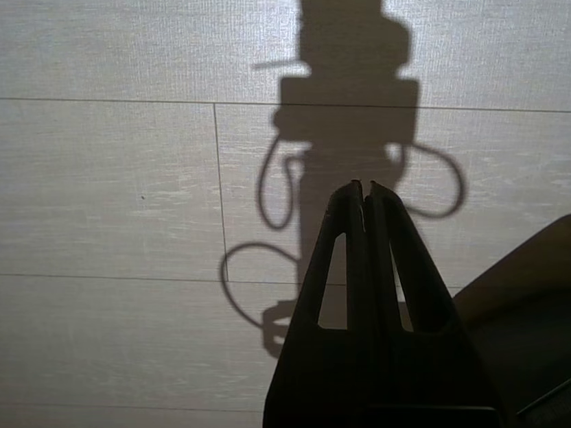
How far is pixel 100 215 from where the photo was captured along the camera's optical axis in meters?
0.49

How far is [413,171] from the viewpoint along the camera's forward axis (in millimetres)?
433

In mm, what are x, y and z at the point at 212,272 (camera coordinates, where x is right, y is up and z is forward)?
(-79, -65, 500)

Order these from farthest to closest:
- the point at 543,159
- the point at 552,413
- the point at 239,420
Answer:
the point at 239,420, the point at 543,159, the point at 552,413

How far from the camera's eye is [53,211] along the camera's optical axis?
0.49 meters

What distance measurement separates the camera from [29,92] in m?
0.44

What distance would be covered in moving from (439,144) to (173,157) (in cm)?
26.1

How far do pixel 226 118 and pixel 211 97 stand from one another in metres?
0.02

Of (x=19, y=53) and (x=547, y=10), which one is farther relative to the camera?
(x=19, y=53)

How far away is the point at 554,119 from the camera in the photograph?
0.40 meters

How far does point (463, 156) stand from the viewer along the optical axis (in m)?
0.42

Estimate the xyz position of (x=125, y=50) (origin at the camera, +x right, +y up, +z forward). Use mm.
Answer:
(-143, 148, 416)

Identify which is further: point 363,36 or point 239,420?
point 239,420

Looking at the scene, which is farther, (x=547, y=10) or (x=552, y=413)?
(x=547, y=10)

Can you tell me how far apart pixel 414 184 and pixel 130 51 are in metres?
0.29

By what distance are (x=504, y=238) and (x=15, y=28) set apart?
0.51 metres

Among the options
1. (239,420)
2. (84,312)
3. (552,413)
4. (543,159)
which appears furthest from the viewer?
(239,420)

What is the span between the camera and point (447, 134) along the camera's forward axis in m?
0.42

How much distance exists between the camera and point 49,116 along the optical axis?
0.45m

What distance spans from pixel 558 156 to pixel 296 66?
0.27 meters

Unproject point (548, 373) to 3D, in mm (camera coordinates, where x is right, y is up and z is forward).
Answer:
(191, -116, 306)

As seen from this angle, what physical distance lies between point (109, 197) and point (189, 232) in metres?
0.09

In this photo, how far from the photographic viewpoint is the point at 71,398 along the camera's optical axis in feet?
1.99
